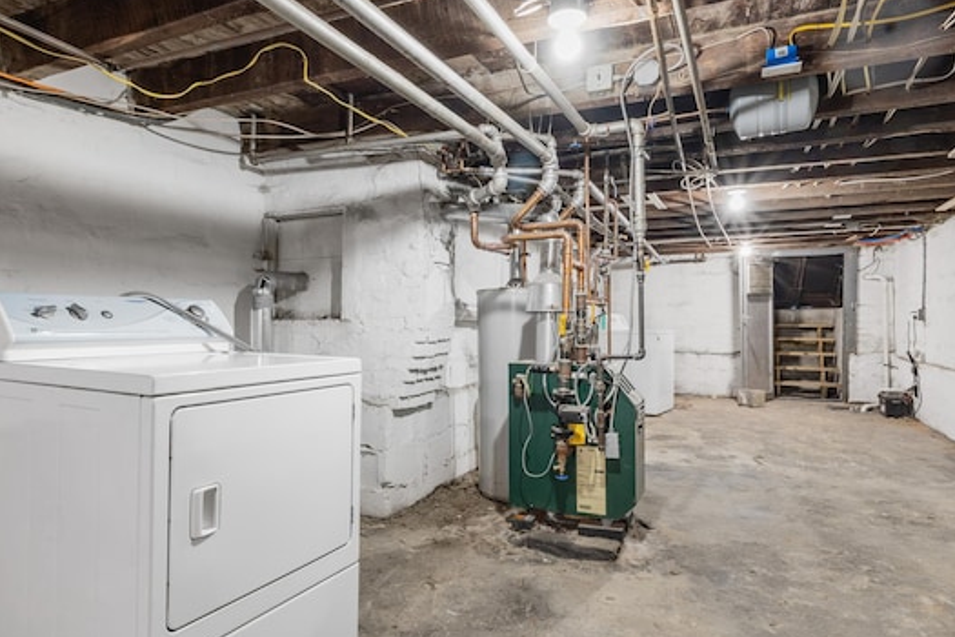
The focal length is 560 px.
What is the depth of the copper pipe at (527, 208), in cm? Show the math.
Edges: (541, 188), (510, 230)
True size ≈ 29.0 cm
Size in pixels = √((541 − 510)² + (230 − 188)²) = 52 px
Distance = focal length × true size ÷ size in pixels = 560 × 29.0 ÷ 52 = 312.3 cm
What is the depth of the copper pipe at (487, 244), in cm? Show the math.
Edges: (469, 213), (510, 252)
True size ≈ 35.0 cm
Size in pixels = √((510 − 469)² + (252 − 213)²) = 57 px
Distance = focal length × true size ÷ size in pixels = 560 × 35.0 ÷ 57 = 343.9 cm
